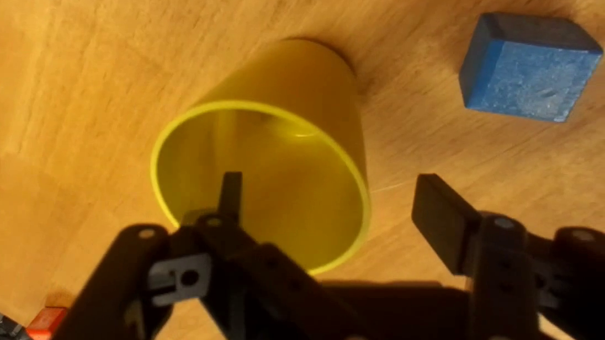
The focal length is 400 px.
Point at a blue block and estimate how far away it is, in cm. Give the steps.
Pixel: (533, 77)
Edges: (522, 117), (538, 16)
Size in the image = √((538 − 522)² + (117 − 16)²) = 102 px
Real size ≈ 3.8 cm
Depth = focal length × real size ÷ size in the image = 400 × 3.8 ÷ 102 = 14.9 cm
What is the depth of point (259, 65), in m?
0.151
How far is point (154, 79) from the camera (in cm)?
22.5
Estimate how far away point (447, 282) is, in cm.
24.9
